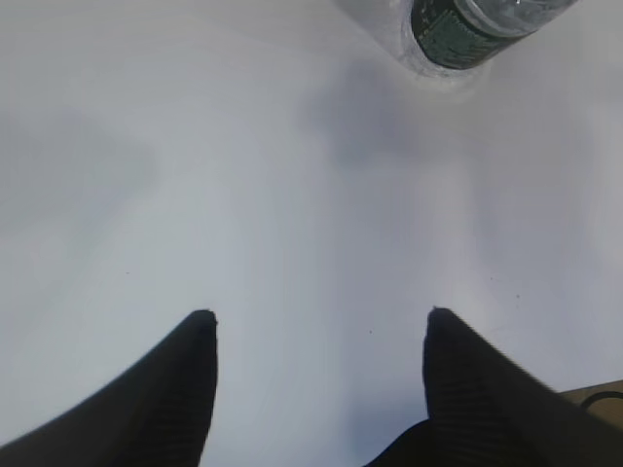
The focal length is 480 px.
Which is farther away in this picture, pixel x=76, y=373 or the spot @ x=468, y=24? pixel x=76, y=373
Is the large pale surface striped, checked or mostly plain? mostly plain
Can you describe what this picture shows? A gripper is held over a pale, nearly empty surface, with a shiny dark green and silver object partly in view at the top right.
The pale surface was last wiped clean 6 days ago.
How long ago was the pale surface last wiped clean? 6 days ago
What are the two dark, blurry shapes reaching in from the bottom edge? gripper fingers
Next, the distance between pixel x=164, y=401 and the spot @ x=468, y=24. 8.2 in
